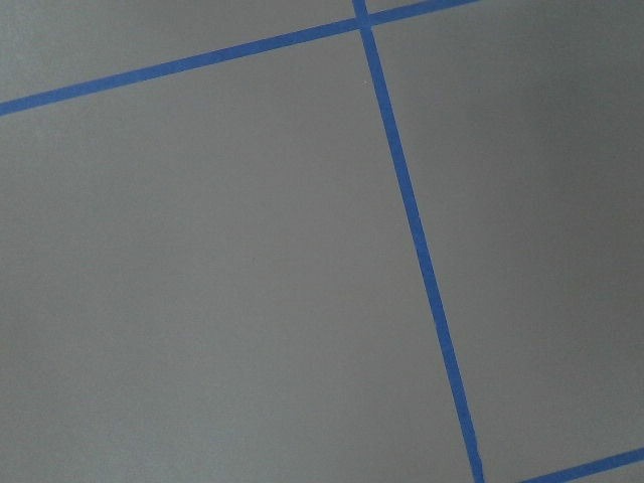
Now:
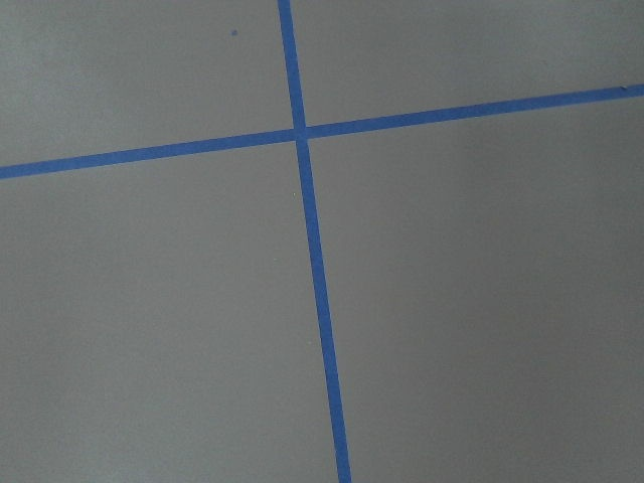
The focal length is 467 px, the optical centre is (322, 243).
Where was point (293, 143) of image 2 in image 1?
[357, 32]
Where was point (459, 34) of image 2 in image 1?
out of view
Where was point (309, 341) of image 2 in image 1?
[396, 224]
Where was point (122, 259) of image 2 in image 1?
[202, 165]
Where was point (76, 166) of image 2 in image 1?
[144, 77]
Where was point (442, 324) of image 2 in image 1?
[522, 193]
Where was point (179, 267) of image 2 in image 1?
[260, 166]
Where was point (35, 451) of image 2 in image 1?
[140, 364]
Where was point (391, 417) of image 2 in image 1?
[483, 287]
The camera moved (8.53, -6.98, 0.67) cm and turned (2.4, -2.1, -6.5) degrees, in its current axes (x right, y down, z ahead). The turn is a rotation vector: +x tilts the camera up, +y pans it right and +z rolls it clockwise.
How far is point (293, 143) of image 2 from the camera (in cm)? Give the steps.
Match in image 1: (357, 32)
Lens distortion: small
With the camera's turn undone = (357, 32) rotated by (-2.4, 2.1, 6.5) degrees = (396, 60)
Parallax in x = 396 - 293 = 103 px
Pixels from centre = 396 - 322 = 74 px
Depth = (focal length * move right - pixels from centre * move ahead) / parallax = (467 * 8.53 - 74 * 0.67) / 103 = (3983.51 - 49.58) / 103 = 3933.93 / 103 = 38.2 cm
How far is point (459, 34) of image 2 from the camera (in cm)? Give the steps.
Match in image 1: out of view, so can't triangulate
Estimated depth ≈ 37.9 cm
